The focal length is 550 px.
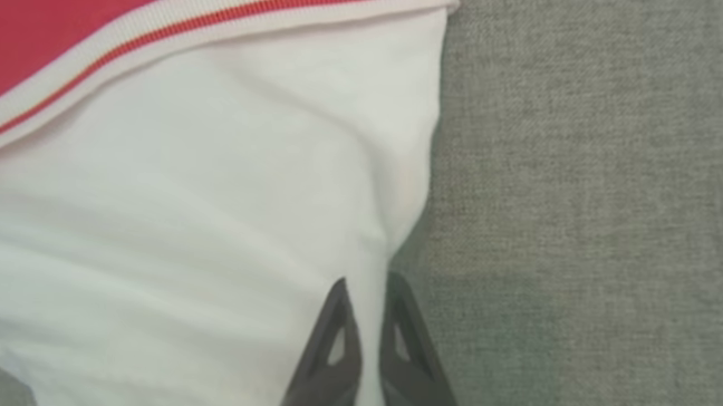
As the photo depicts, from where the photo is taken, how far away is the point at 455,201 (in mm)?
131

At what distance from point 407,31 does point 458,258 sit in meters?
0.05

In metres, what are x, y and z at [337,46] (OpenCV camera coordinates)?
(-0.005, -0.034, 0.122)

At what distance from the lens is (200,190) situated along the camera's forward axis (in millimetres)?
116

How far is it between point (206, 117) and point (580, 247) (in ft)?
0.29

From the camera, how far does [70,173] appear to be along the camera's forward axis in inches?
4.71

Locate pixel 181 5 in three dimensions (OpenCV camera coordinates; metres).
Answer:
(-0.039, -0.042, 0.120)

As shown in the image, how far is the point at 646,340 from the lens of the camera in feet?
0.40

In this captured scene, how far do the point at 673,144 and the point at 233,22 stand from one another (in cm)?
10.0

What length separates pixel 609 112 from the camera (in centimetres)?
12.7

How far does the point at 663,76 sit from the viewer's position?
0.13m

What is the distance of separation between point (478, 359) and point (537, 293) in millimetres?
21

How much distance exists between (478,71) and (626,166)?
40 mm

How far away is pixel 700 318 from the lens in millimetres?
119

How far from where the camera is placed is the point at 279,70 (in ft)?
0.40

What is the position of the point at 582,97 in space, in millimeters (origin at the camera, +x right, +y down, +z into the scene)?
(51, -24, 129)

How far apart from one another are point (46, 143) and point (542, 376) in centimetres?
12.4

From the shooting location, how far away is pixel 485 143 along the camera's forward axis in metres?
0.13
